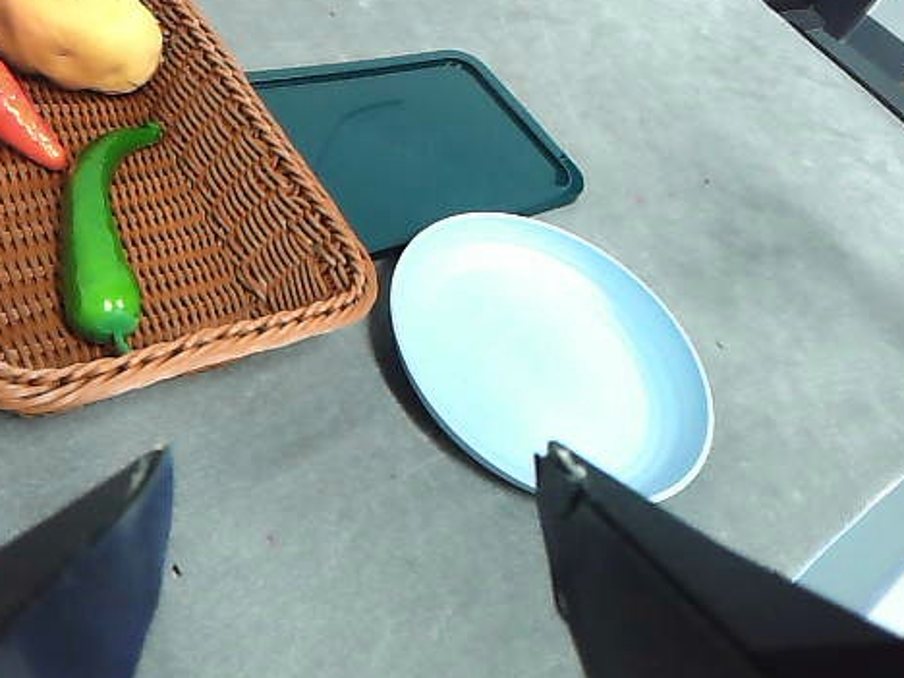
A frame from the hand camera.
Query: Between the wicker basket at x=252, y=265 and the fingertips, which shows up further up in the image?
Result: The wicker basket at x=252, y=265.
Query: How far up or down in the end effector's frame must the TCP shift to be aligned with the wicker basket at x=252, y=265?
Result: Down: 0.073 meters.
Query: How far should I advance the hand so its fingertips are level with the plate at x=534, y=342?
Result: 0.367 meters.
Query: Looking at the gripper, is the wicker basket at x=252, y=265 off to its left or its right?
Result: Left.
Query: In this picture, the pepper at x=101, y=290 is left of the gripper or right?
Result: Left.
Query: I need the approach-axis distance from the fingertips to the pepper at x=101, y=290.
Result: 0.245 meters.
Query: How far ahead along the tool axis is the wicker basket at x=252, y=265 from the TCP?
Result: 0.320 meters.
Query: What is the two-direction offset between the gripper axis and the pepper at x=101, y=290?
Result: Left: 0.112 meters, down: 0.060 meters.
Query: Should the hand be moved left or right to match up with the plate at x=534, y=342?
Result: Right.
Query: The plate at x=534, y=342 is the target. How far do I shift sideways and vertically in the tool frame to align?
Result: Right: 0.105 meters, down: 0.138 meters.
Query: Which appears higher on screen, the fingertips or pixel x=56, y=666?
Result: The fingertips.
